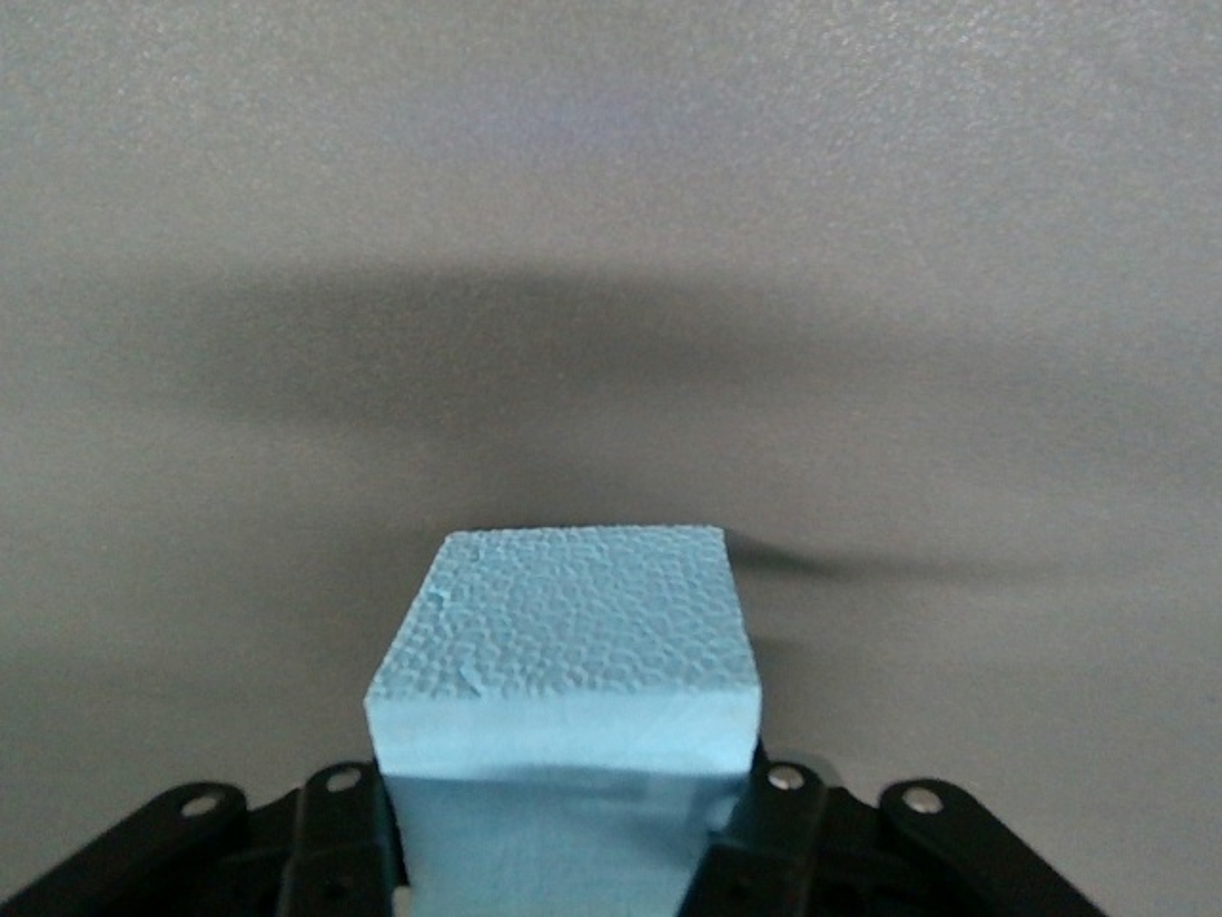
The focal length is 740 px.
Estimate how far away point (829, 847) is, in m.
0.101
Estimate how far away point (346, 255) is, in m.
0.140
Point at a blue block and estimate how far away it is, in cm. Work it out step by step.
Position in the image: (562, 702)
Opposite edges: (369, 722), (758, 722)
Apparent span = 758 - 369 = 389 px
True span ≈ 5.4 cm
Depth = focal length * true span / apparent span = 740 * 5.4 / 389 = 10.3 cm
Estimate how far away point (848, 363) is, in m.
0.136
